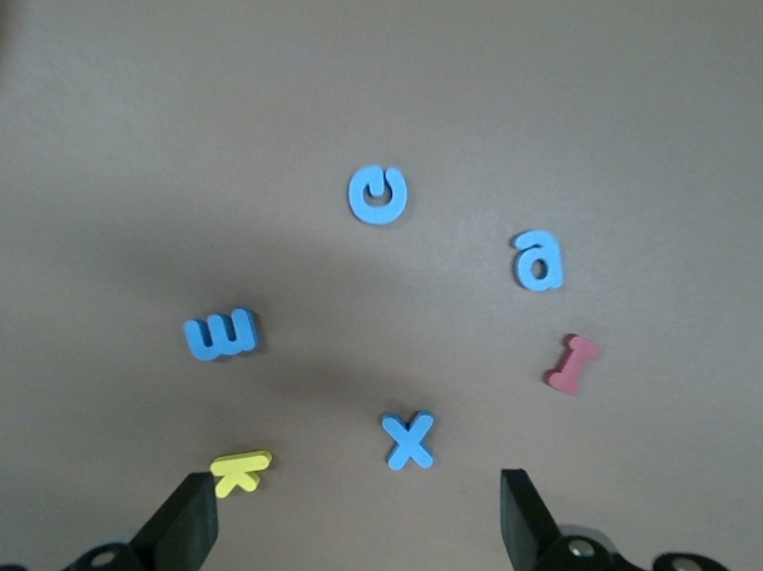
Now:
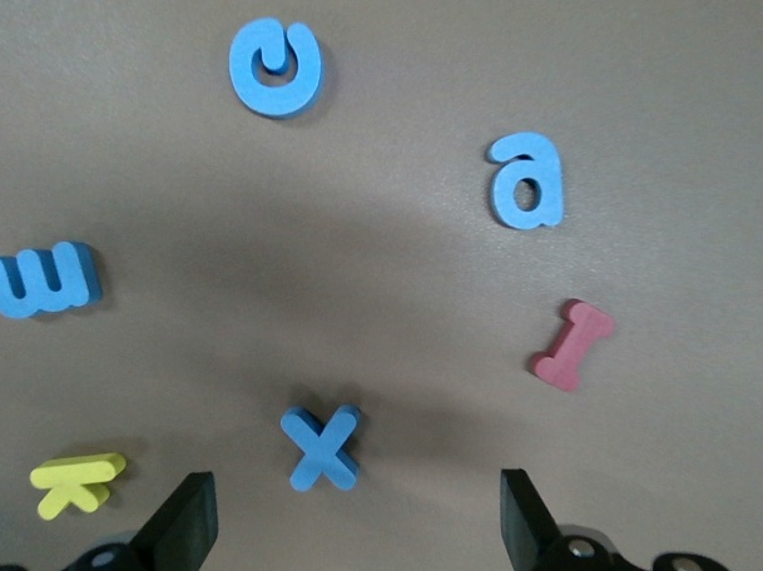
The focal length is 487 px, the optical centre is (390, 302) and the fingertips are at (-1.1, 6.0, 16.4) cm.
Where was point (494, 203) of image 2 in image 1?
[518, 275]
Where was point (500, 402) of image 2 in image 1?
[526, 404]
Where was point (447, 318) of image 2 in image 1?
[489, 349]
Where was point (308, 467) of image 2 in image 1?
[401, 453]
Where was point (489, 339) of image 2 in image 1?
[517, 362]
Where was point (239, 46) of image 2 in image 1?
[355, 183]
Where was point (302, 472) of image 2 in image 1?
[396, 457]
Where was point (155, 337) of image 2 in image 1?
[294, 370]
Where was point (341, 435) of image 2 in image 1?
[422, 430]
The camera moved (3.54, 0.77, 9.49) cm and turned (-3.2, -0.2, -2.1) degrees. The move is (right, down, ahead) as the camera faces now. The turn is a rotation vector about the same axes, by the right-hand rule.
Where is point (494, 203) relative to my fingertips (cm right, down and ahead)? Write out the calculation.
In image 1: (518, 275)
Lens distortion: small
Without the rotation = (518, 275) rotated by (3.2, 0.2, 2.1) degrees = (522, 252)
Parallax in y = 252 - 203 = 49 px
Pixels from centre = 252 - 302 = -50 px
Depth = (focal length × move down - pixels from centre × move ahead) / parallax = (487 × 0.77 - (-50) × 9.49) / 49 = (374.99 - (-474.5)) / 49 = 849.49 / 49 = 17.3 cm
Right of the camera = (x - centre x) × depth / focal length = (494 - 390) × 17.3 / 487 = 3.7 cm
Down from the camera = (y - centre y) × depth / focal length = (203 - 302) × 17.3 / 487 = -3.5 cm
From the fingertips = (right, down, depth) - fingertips = (3.7, -3.5, 17.3) - (-1.1, 6.0, 16.4) = (4.8, -9.5, 0.9) cm
Would closing now pinch that exact spot? no
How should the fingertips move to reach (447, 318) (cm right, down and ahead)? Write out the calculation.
In image 1: (489, 349)
Lens distortion: small
Without the rotation = (489, 349) rotated by (3.2, 0.2, 2.1) degrees = (489, 325)
Parallax in x = 489 - 447 = 42 px
Pixels from centre = 489 - 390 = 99 px
Depth = (focal length × move right - pixels from centre × move ahead) / parallax = (487 × 3.54 - 99 × 9.49) / 42 = (1723.98 - 939.51) / 42 = 784.47 / 42 = 18.7 cm
Right of the camera = (x - centre x) × depth / focal length = (447 - 390) × 18.7 / 487 = 2.2 cm
Down from the camera = (y - centre y) × depth / focal length = (318 - 302) × 18.7 / 487 = 0.6 cm
From the fingertips = (right, down, depth) - fingertips = (2.2, 0.6, 18.7) - (-1.1, 6.0, 16.4) = (3.3, -5.4, 2.3) cm
Would closing now pinch that exact spot? no
